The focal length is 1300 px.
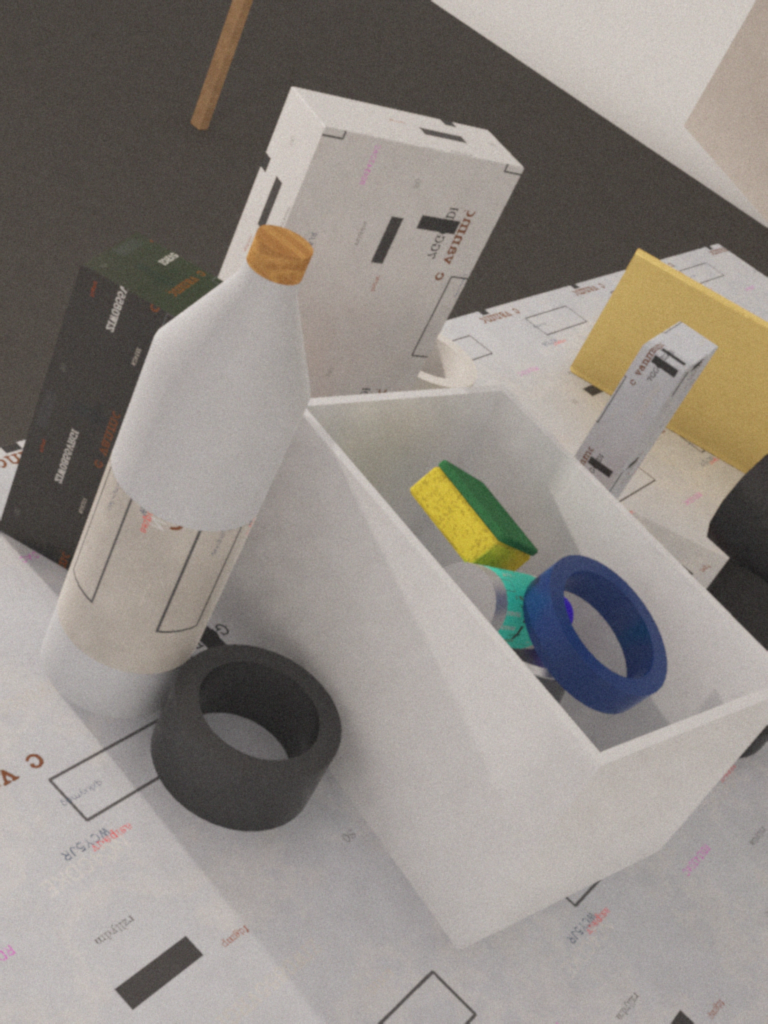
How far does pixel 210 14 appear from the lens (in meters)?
4.47

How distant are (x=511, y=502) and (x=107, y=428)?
0.30 metres

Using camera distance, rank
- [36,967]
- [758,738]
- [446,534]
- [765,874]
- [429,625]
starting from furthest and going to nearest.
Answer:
[758,738] > [765,874] > [446,534] > [429,625] > [36,967]

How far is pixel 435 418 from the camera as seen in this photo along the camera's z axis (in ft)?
2.98

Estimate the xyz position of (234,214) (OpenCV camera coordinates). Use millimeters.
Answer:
(-385, -767, 3343)

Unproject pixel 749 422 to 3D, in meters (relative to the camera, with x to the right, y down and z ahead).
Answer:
(0.377, -0.092, 1.337)

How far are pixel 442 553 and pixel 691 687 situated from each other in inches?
9.18

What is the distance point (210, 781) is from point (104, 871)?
7.6 centimetres

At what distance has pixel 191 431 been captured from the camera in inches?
26.00

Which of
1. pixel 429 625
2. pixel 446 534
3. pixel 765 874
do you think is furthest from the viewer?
pixel 765 874

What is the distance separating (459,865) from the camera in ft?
2.44

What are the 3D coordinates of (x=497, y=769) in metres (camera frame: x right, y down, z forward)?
(0.062, 0.142, 0.713)

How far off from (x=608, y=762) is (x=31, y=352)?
205.7cm

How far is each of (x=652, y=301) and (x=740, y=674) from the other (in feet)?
1.81

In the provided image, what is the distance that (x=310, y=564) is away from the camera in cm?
81.1

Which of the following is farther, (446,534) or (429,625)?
(446,534)

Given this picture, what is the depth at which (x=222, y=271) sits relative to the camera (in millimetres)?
998

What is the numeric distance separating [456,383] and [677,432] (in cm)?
33.7

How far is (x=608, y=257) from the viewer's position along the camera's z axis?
4.23 metres

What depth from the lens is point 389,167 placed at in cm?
92.9

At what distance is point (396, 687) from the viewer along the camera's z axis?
2.513 feet

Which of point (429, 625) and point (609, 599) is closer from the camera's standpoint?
point (429, 625)

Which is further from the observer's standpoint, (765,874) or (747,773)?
(747,773)
